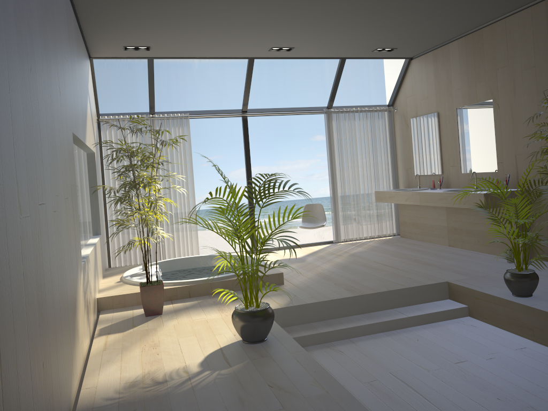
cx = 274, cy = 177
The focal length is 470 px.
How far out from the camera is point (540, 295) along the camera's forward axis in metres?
3.87

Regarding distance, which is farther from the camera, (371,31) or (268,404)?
(371,31)

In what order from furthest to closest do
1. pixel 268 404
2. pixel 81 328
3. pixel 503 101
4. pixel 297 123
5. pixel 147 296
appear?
pixel 297 123 > pixel 503 101 > pixel 147 296 > pixel 81 328 > pixel 268 404

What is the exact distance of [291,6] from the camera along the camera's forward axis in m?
4.59

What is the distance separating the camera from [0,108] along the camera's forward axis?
1.52m

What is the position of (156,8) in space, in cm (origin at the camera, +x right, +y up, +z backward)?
(-108, 156, -437)

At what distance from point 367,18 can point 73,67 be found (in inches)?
120

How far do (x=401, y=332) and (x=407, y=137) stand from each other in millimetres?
4048

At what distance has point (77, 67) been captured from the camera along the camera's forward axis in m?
4.23

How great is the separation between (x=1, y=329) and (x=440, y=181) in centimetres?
603

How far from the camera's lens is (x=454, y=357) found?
3.41 m

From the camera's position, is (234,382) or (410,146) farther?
(410,146)

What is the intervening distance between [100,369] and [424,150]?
5.43 m

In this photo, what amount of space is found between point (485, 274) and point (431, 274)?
0.51 meters

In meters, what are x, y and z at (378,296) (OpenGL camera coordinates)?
(0.95, -1.09, -4.32)

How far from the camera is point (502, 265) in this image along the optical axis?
5.04 m

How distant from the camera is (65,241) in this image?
2704 millimetres

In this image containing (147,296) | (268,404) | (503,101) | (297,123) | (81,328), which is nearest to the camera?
(268,404)

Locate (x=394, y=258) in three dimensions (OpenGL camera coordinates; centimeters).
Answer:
(148, -101, -585)

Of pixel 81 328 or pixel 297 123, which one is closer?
pixel 81 328

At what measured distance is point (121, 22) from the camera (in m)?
4.67

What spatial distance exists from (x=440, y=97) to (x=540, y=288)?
3249mm

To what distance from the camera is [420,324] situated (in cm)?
413
